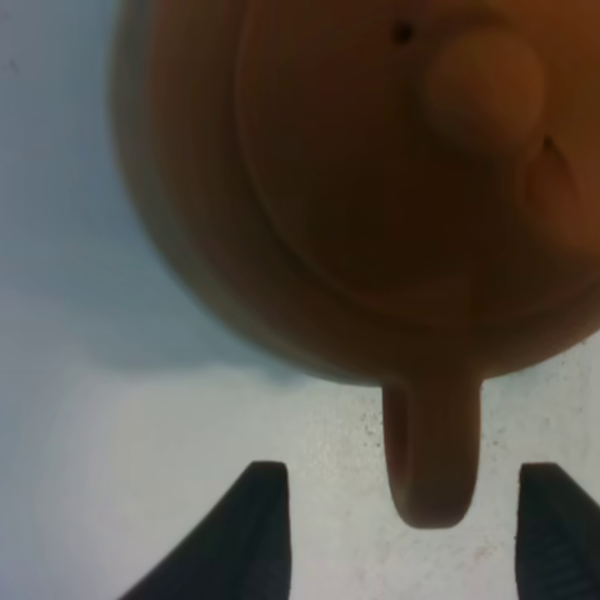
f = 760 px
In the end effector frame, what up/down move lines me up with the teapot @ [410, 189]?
Up by 54 mm
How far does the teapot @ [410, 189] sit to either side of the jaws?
Left by 1 mm
